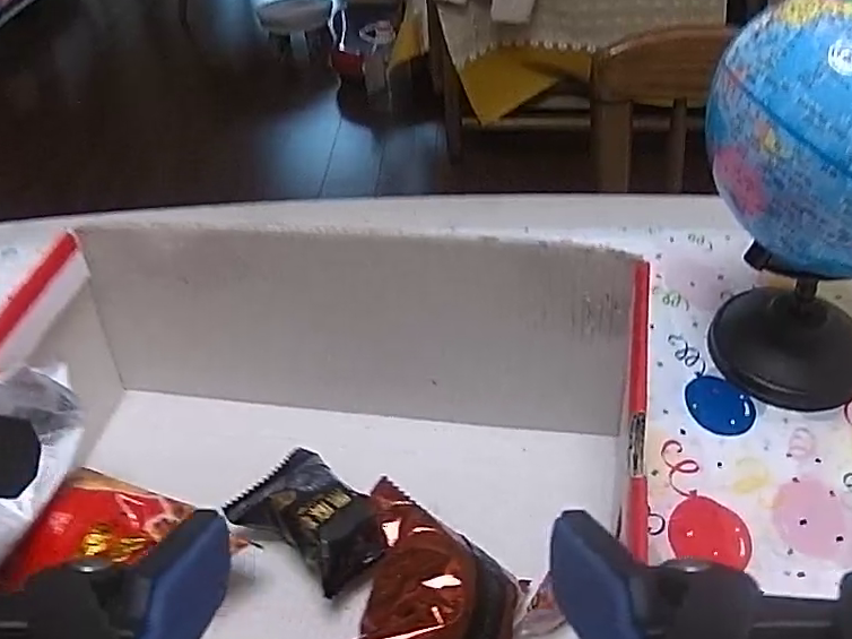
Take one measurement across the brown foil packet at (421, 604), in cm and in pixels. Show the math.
Actual size: about 5.1 cm
Edge pixels: (372, 589), (512, 632)
Size in pixels = sqrt((512 - 372)^2 + (632 - 589)^2) = 146 px
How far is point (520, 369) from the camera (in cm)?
39.3
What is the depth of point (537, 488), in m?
0.386
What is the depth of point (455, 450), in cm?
40.7
